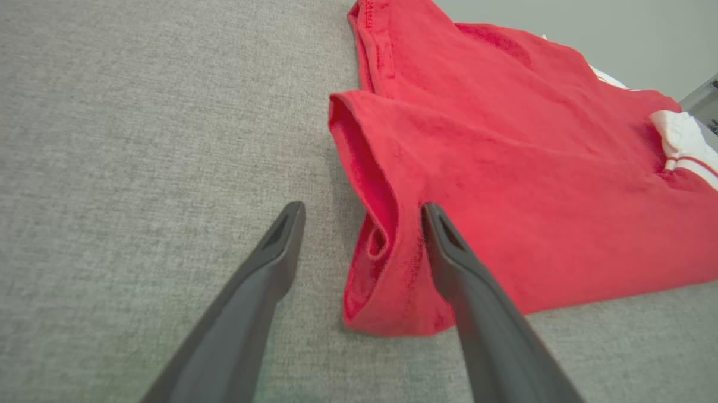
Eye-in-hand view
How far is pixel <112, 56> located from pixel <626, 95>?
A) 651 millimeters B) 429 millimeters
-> B) 429 millimeters
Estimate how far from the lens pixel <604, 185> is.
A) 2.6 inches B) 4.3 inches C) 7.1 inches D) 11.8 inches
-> C) 7.1 inches
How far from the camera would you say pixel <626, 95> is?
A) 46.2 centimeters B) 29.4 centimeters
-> B) 29.4 centimeters
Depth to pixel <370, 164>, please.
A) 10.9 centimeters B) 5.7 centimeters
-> A) 10.9 centimeters
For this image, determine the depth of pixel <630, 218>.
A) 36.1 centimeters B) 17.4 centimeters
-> B) 17.4 centimeters
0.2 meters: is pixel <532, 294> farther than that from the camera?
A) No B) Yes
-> A) No
